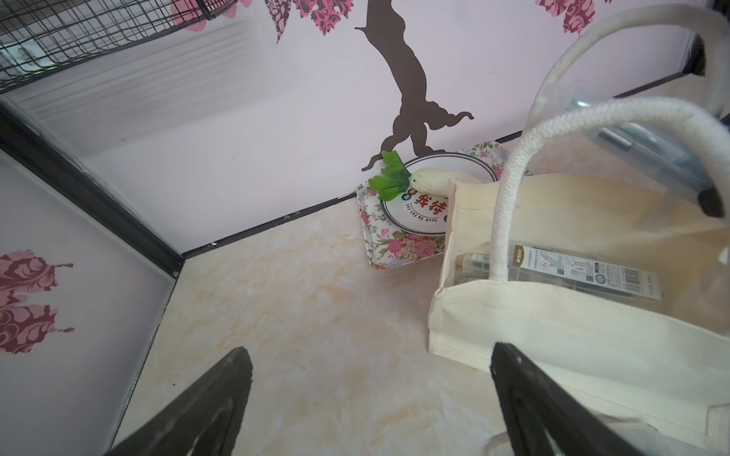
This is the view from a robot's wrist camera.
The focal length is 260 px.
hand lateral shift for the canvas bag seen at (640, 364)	Right by 19.1 cm.
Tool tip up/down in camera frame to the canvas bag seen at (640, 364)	Down.
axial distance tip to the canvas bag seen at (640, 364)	5.4 cm.
